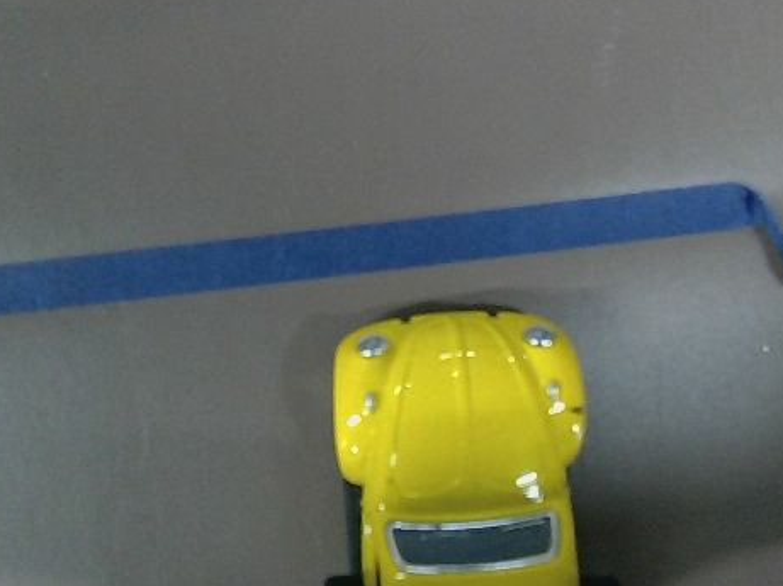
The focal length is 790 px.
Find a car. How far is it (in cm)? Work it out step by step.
Location: (461, 486)
Edges: (359, 526), (574, 523)
Size in the image = sqrt((574 - 359)^2 + (526 - 523)^2) = 215 px
Actual size ≈ 3.9 cm
Depth = focal length * actual size / size in the image = 790 * 3.9 / 215 = 14.3 cm
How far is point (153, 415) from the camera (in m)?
0.17
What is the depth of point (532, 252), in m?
0.17
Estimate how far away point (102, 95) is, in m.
0.16
